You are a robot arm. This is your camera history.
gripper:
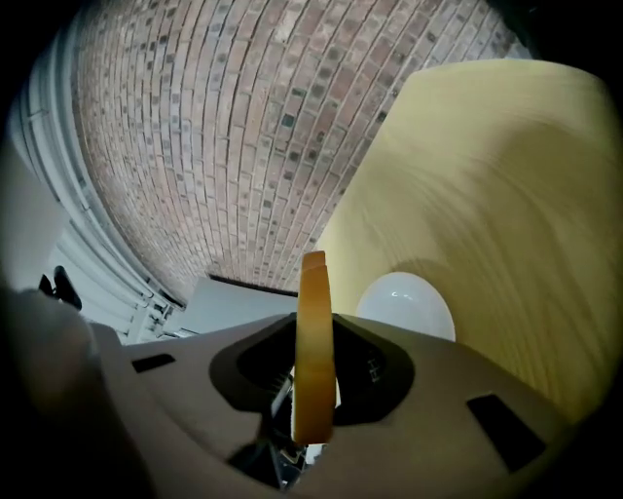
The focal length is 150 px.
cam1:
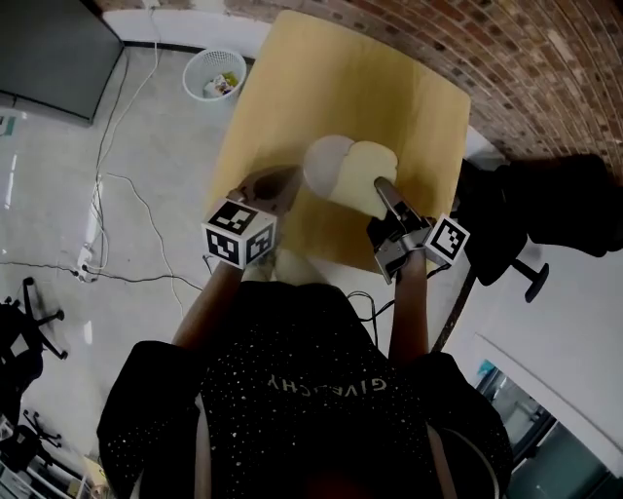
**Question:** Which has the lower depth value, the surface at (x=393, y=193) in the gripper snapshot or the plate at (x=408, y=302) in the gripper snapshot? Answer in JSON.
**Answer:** {"estimate": "plate at (x=408, y=302) in the gripper snapshot"}

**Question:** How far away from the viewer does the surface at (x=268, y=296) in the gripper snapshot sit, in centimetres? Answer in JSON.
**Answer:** {"estimate_cm": 140}

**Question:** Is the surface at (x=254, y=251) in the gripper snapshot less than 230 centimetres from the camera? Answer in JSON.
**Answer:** {"estimate": true}

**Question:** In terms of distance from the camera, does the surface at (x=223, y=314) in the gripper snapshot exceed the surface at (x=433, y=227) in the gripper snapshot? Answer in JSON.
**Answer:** {"estimate": true}

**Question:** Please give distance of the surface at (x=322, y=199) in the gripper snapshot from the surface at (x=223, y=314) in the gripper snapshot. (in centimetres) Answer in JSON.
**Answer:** {"estimate_cm": 126}

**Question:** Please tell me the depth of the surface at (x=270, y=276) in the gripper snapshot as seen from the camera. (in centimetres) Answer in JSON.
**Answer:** {"estimate_cm": 128}

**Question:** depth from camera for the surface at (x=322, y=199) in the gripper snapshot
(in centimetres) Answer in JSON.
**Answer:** {"estimate_cm": 69}

